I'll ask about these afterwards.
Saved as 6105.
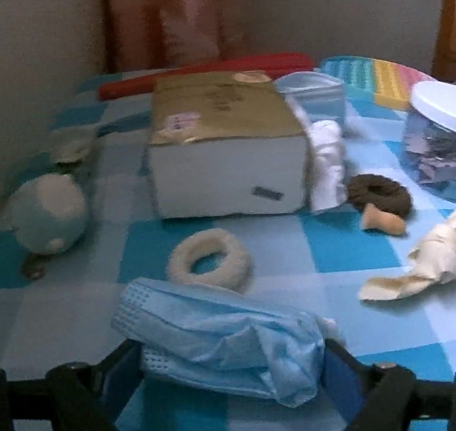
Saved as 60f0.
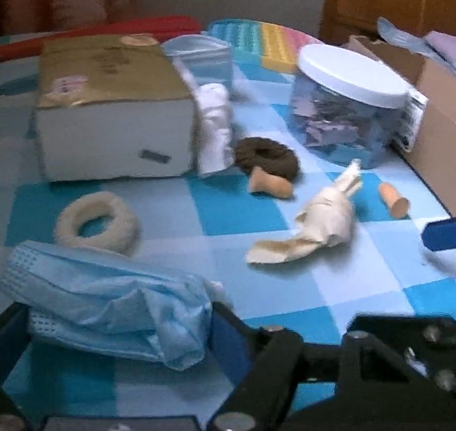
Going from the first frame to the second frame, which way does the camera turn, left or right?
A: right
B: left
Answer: A
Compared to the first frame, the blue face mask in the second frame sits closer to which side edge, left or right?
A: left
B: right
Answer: A
